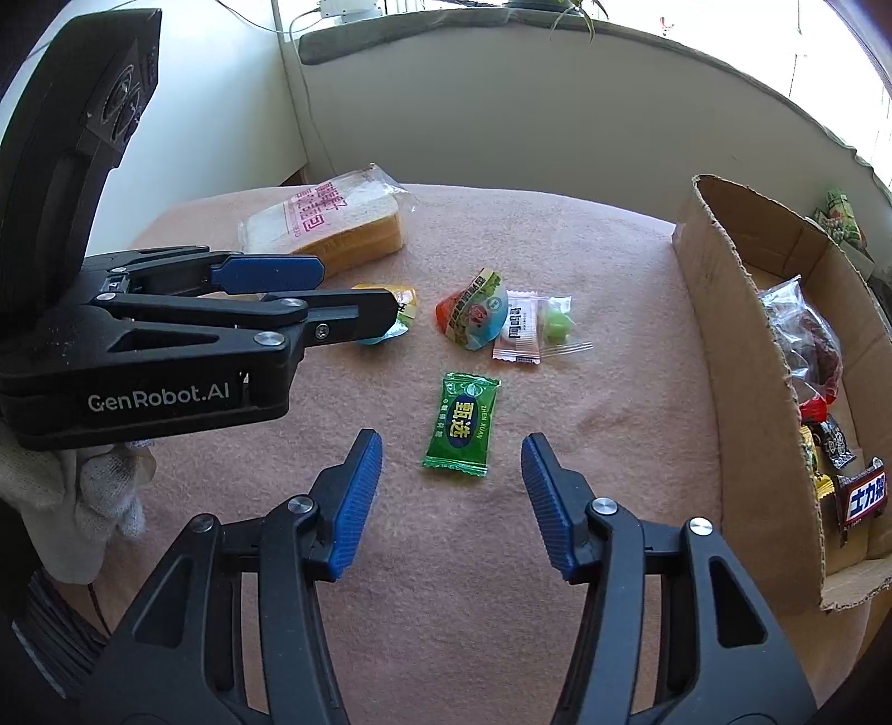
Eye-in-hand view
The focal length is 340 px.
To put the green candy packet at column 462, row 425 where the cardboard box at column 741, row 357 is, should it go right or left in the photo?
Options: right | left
right

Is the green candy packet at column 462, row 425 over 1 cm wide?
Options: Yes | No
Yes

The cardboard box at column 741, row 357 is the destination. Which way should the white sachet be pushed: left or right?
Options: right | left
right

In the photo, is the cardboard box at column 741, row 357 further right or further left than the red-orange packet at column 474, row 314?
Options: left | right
right

